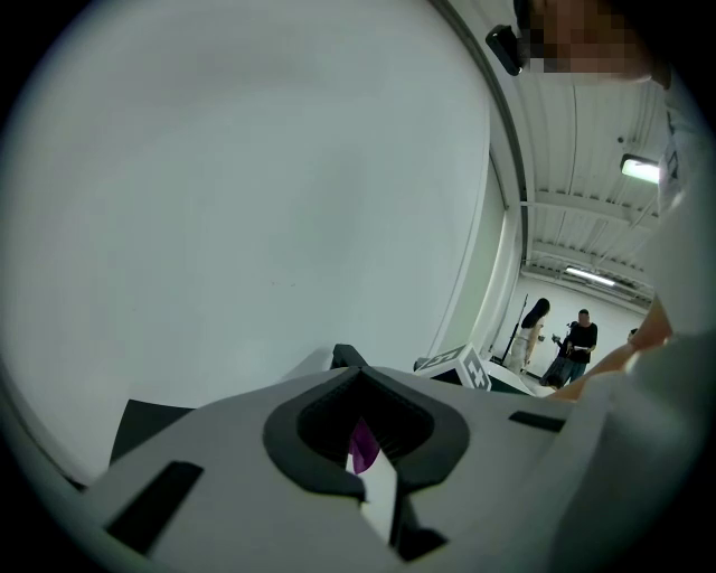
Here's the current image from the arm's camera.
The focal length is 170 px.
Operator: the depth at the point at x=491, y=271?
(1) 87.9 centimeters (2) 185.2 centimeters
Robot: (2)
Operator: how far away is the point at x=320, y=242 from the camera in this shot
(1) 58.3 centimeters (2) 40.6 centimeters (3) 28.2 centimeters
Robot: (3)
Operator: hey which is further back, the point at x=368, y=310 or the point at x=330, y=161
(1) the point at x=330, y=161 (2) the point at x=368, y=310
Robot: (2)
